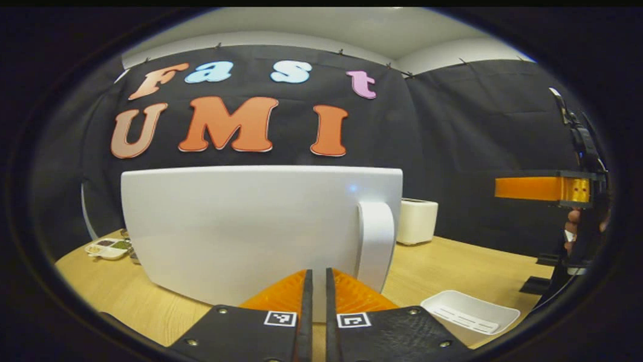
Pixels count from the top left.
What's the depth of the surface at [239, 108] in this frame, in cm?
70.3
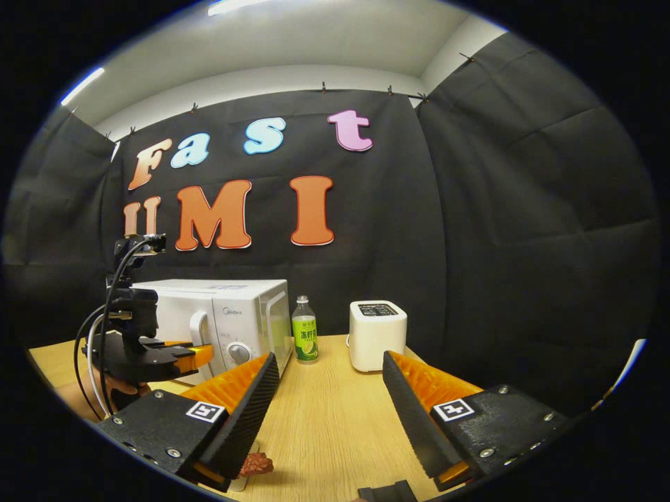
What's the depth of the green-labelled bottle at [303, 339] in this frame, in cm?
51.6
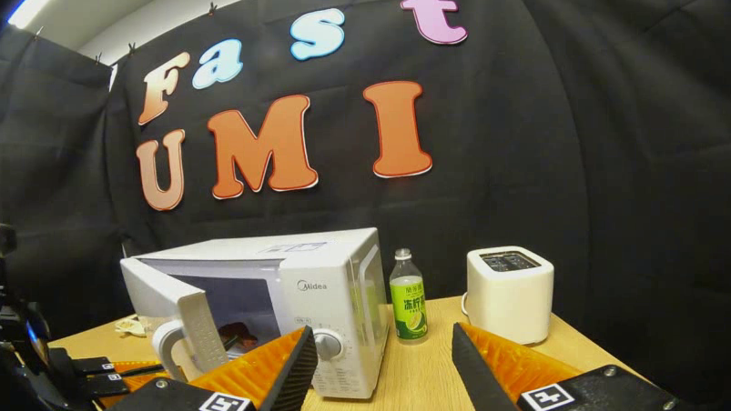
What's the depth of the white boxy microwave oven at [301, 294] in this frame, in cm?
29.7
